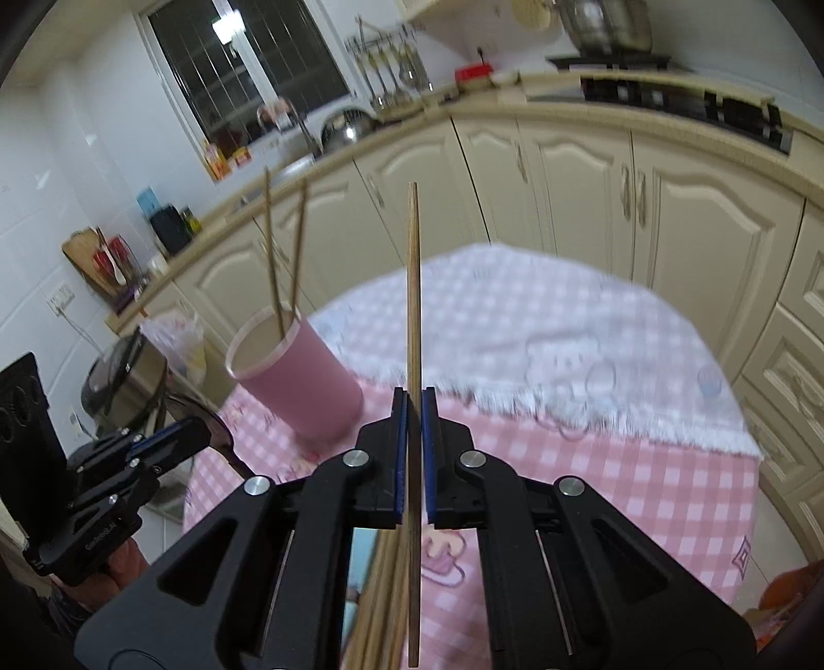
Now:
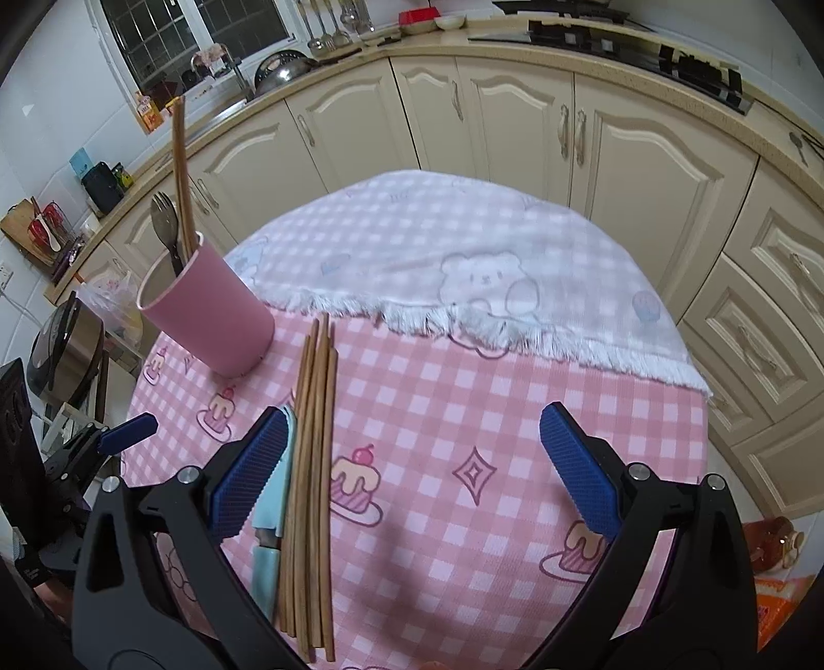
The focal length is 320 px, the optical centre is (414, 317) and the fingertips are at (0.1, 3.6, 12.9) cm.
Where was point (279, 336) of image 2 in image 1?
[368, 407]
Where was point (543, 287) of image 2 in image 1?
[619, 369]
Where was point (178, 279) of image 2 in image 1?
[280, 355]
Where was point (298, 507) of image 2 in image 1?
[384, 567]
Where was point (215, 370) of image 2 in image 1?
[299, 433]
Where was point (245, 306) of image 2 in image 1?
[338, 380]
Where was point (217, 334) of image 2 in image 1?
[310, 405]
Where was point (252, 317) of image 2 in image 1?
[342, 388]
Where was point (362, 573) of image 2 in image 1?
[438, 627]
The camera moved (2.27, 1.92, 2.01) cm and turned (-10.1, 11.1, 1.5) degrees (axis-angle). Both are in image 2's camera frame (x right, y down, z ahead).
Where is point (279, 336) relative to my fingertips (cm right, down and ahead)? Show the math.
Same point in image 1: (368, 407)
Lens distortion: too large to triangulate
Estimated depth ≈ 26.8 cm
Right of the camera ≈ -12.2 cm
Down from the camera ≈ 1.7 cm
Offset = (right, down, depth) − fingertips = (-12.2, 1.7, 26.8) − (0.1, 3.6, 12.9) = (-12.3, -1.9, 13.9) cm
Between the fingers? no
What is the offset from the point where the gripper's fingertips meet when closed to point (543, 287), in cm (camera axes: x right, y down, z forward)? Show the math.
Same point in image 1: (619, 369)
Lens distortion: too large to triangulate
Estimated depth ≈ 22.7 cm
Right of the camera ≈ 9.7 cm
Down from the camera ≈ -2.2 cm
Offset = (right, down, depth) − fingertips = (9.7, -2.2, 22.7) − (0.1, 3.6, 12.9) = (9.6, -5.8, 9.8) cm
Between the fingers? no
